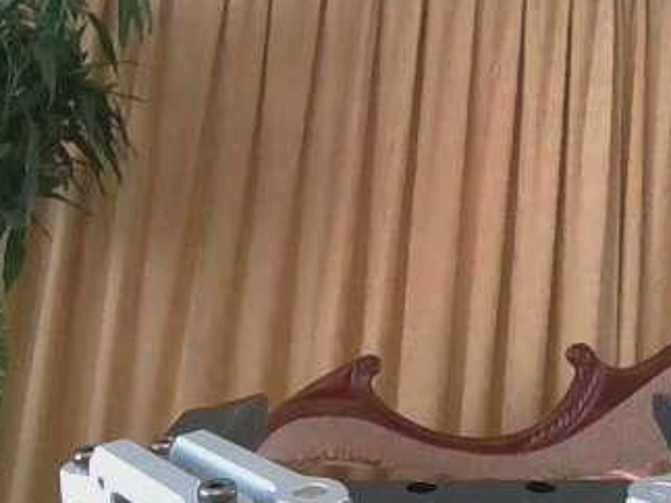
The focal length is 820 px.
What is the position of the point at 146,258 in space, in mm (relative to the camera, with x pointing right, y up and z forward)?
(-608, -20, 2735)

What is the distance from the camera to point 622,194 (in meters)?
2.703

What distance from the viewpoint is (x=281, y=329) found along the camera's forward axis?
272.0cm

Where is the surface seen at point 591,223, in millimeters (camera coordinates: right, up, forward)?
(839, 93, 2620)

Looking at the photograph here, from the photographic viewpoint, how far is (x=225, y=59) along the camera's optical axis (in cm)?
278.5

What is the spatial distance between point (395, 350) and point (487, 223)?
0.514 m

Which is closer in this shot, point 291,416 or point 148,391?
point 291,416

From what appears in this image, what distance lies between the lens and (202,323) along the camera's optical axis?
2.717 meters

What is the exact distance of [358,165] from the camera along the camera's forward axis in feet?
8.967

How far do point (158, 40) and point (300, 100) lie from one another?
51.5 cm

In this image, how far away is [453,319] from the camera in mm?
2696

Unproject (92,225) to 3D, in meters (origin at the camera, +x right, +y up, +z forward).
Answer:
(-0.787, 0.088, 2.759)

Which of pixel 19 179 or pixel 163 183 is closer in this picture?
pixel 19 179

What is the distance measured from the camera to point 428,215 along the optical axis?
2.698 metres

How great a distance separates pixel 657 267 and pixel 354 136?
3.655ft

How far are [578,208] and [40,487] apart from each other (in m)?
1.918

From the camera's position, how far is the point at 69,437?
2.569 meters

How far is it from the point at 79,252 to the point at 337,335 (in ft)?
2.893

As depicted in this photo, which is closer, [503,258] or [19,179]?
[19,179]

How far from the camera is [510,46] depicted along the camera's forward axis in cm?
274.4

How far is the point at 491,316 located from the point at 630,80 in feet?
3.127
